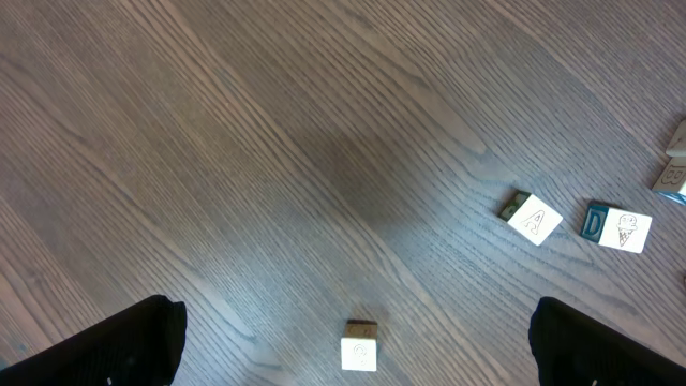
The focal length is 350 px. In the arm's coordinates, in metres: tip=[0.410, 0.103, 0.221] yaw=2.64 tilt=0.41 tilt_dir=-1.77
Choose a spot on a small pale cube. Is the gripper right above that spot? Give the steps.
Small pale cube: pixel (670, 186)
Going straight down, the gripper lands at: (374, 215)
Error right in the picture: about 0.227 m
Error up in the picture: about 0.032 m
Picture right, in the arm's axes = (cos(yaw), sin(yaw)) = (cos(2.64), sin(2.64)) = (-0.877, 0.481)
Picture up, in the arm's axes = (-sin(yaw), cos(yaw)) = (-0.481, -0.877)
Move = error right * picture right + error up * picture up = 0.227 * (-0.877, 0.481) + 0.032 * (-0.481, -0.877) = (-0.214, 0.081) m
New position = tip + move = (0.410, 0.103) + (-0.214, 0.081) = (0.196, 0.184) m
Length of the move = sqrt((-0.214)^2 + 0.081^2) = 0.229 m
Lined up (within 0.02 m)? 0.229 >= 0.02, so no
